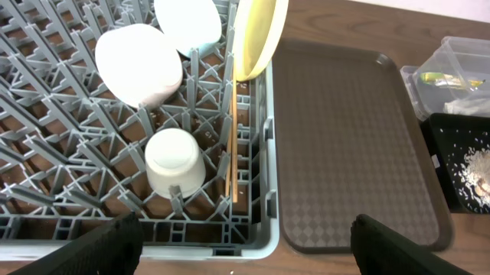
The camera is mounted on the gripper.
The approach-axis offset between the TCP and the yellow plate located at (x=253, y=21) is 372 millimeters.
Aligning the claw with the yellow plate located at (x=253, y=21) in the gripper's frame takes 9 millimeters right and 65 millimeters up.
